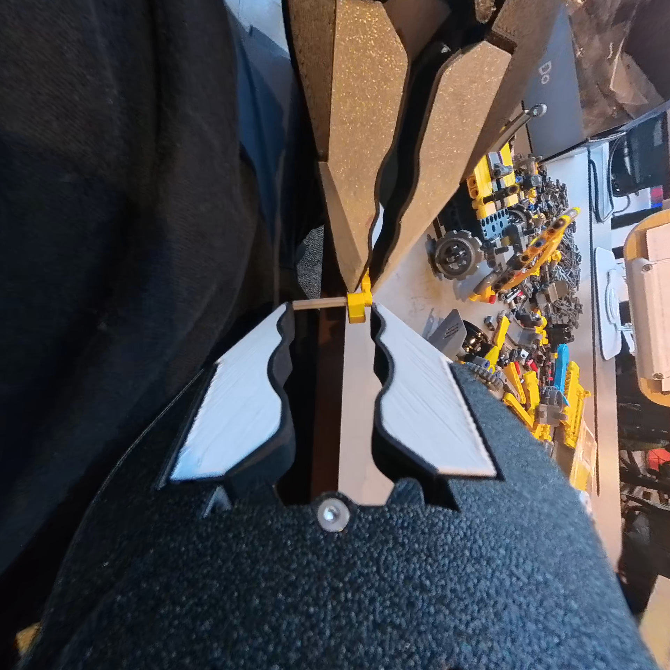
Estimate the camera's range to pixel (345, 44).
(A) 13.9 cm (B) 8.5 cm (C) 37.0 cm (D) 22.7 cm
B
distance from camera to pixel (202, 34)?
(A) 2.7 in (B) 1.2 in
A
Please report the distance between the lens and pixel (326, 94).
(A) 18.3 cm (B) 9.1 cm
B
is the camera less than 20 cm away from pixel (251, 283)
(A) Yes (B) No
A
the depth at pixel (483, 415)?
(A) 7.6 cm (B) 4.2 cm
A
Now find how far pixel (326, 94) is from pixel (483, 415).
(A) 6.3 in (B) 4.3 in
B
